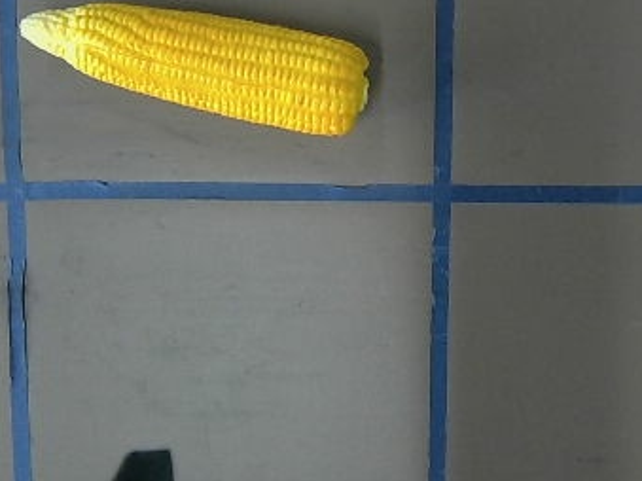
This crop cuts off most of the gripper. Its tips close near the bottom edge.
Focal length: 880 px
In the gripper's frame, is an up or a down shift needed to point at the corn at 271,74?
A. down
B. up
B. up
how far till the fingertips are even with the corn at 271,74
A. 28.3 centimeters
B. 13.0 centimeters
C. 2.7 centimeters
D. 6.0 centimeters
A. 28.3 centimeters
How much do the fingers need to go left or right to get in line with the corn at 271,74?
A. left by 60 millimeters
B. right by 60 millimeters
A. left by 60 millimeters
